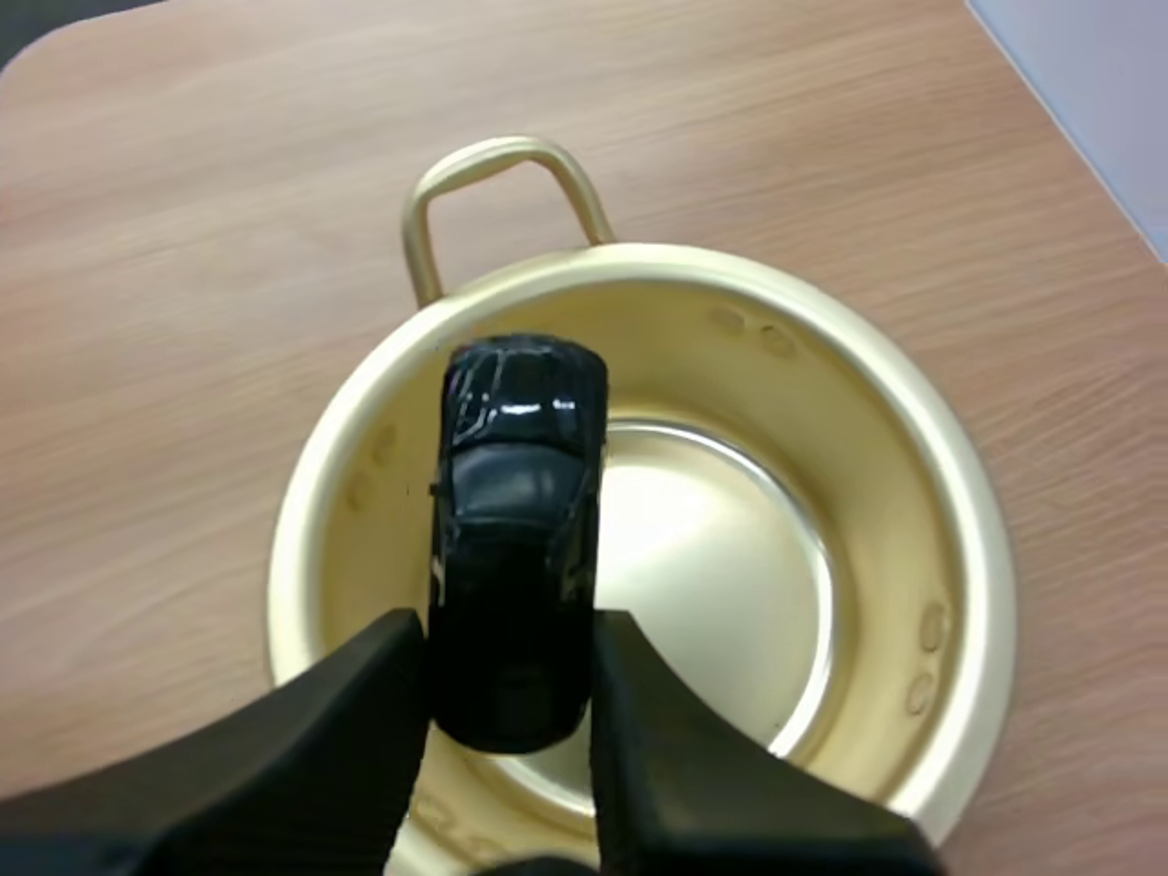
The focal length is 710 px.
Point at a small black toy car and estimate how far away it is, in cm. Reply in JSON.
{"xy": [517, 533], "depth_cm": 10.5}
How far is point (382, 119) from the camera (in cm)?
31.1
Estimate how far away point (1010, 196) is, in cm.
27.1
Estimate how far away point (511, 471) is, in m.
0.107
